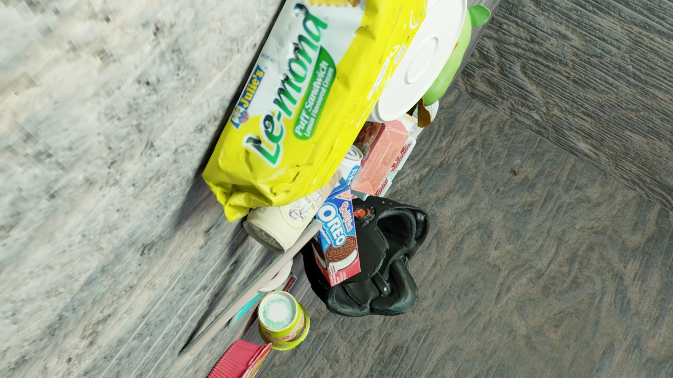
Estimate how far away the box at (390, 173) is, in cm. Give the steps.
Edges: (357, 197), (416, 140)
Actual size ≈ 17.2 cm
Size in pixels = √((416 - 357)² + (197 - 140)²) = 82 px
Focal length ≈ 480 px
Distance from the camera = focal length · actual size / size in pixels = 480 · 17.2 / 82 = 100.7 cm
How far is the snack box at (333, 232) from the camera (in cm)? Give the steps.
Edges: (339, 180), (351, 277)
Actual size ≈ 13.8 cm
Size in pixels = √((351 - 339)² + (277 - 180)²) = 98 px
Distance from the camera = focal length · actual size / size in pixels = 480 · 13.8 / 98 = 67.6 cm
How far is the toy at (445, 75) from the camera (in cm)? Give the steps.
Edges: (485, 6), (417, 121)
Actual size ≈ 24.8 cm
Size in pixels = √((485 - 417)² + (121 - 6)²) = 134 px
Distance from the camera = focal length · actual size / size in pixels = 480 · 24.8 / 134 = 88.8 cm
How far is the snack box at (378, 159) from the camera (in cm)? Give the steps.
Edges: (399, 119), (353, 194)
Actual size ≈ 15.6 cm
Size in pixels = √((399 - 353)² + (194 - 119)²) = 88 px
Distance from the camera = focal length · actual size / size in pixels = 480 · 15.6 / 88 = 85.1 cm
